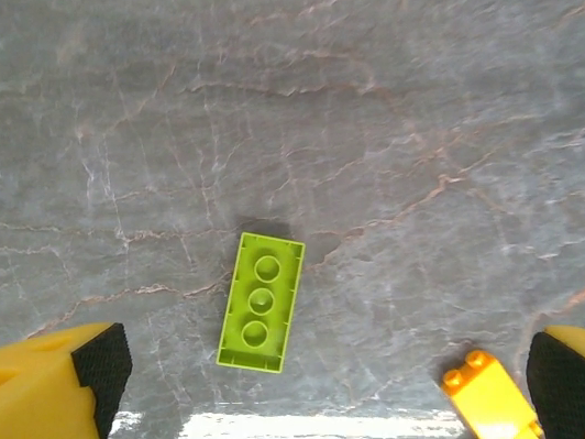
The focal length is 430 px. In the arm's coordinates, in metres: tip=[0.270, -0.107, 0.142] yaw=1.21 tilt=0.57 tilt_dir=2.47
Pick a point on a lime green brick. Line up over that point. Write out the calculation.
Lime green brick: pixel (261, 302)
Going straight down, the gripper lands at: (283, 278)
Offset right in the picture ~ -0.012 m
Offset up in the picture ~ -0.012 m
Picture right, in the arm's axes = (cos(yaw), sin(yaw)) = (cos(1.21), sin(1.21)) = (0.353, 0.936)
Picture up, in the arm's axes = (-sin(yaw), cos(yaw)) = (-0.936, 0.353)
Move = offset right * picture right + offset up * picture up = -0.012 * (0.353, 0.936) + (-0.012) * (-0.936, 0.353) = (0.007, -0.015) m
Target = tip + move = (0.270, -0.107) + (0.007, -0.015) = (0.277, -0.122) m
Length of the move = sqrt(0.007**2 + (-0.015)**2) = 0.017 m
Lined up already (within 0.02 m)? 0.017 < 0.02, so yes
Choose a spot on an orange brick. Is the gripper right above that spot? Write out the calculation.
Orange brick: pixel (492, 409)
Going straight down, the gripper lands at: (283, 278)
Offset right in the picture ~ 0.105 m
Offset up in the picture ~ -0.069 m
Picture right, in the arm's axes = (cos(yaw), sin(yaw)) = (cos(1.21), sin(1.21)) = (0.353, 0.936)
Picture up, in the arm's axes = (-sin(yaw), cos(yaw)) = (-0.936, 0.353)
Move = offset right * picture right + offset up * picture up = 0.105 * (0.353, 0.936) + (-0.069) * (-0.936, 0.353) = (0.102, 0.074) m
Target = tip + move = (0.270, -0.107) + (0.102, 0.074) = (0.372, -0.033) m
Length of the move = sqrt(0.102**2 + 0.074**2) = 0.126 m
Lined up (within 0.02 m)? 0.126 >= 0.02, so no
